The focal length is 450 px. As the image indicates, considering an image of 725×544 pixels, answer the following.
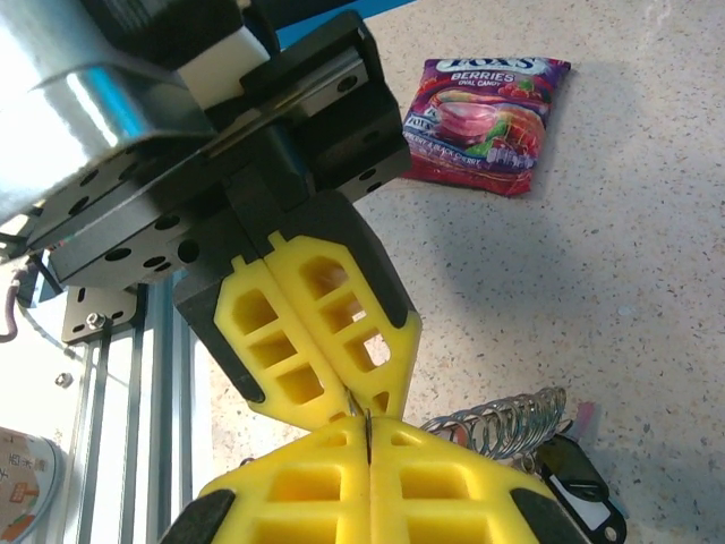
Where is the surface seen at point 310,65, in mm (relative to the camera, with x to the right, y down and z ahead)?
(-13, -53, 112)

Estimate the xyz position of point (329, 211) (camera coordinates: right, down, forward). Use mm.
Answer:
(-9, -16, 112)

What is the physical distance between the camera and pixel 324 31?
11.0cm

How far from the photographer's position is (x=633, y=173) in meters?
0.332

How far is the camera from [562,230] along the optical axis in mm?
320

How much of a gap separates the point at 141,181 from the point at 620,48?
46.0 centimetres

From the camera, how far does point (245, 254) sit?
116 mm

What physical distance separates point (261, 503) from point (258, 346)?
6.1 centimetres

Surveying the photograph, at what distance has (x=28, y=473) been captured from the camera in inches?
10.96

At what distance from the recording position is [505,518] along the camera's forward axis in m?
0.056

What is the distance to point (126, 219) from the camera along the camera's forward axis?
0.114m

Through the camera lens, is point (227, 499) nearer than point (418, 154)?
Yes

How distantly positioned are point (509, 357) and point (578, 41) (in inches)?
13.37

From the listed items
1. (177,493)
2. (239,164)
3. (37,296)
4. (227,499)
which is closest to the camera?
(227,499)

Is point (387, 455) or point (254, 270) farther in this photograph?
point (254, 270)

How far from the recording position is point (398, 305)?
11.6 centimetres

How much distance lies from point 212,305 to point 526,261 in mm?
250
